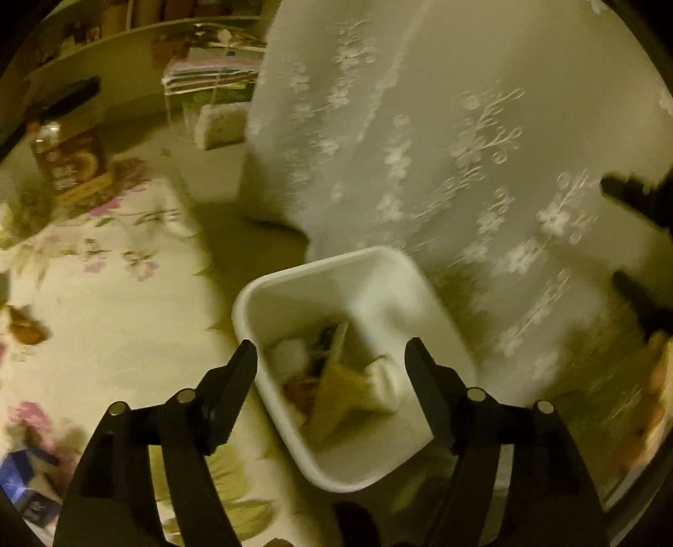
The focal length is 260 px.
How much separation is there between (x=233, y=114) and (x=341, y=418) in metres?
0.84

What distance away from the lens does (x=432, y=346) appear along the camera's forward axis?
315mm

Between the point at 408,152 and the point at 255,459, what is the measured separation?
0.32 meters

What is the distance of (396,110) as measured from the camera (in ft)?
0.73

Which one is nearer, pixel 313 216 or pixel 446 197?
pixel 446 197

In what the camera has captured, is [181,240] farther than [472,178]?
Yes

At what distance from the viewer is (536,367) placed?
9.52 inches

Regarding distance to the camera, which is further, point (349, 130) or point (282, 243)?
point (282, 243)

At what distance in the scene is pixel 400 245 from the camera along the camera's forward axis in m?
0.32

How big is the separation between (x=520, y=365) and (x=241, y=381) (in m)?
0.35

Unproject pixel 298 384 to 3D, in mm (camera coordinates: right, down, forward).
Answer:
(-54, 172, 395)

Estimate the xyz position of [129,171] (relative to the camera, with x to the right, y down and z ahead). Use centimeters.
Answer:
(-29.7, -15.7, 27.0)

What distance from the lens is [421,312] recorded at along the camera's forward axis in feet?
1.06

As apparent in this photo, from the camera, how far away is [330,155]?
1.392 ft

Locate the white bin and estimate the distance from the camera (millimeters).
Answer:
(425,295), 310 millimeters

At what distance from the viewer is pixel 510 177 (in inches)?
8.11

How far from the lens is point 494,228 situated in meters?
0.26

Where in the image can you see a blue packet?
[21,484]

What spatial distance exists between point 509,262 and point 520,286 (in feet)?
0.11

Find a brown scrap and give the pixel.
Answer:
(25, 330)

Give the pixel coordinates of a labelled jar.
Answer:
[70, 156]
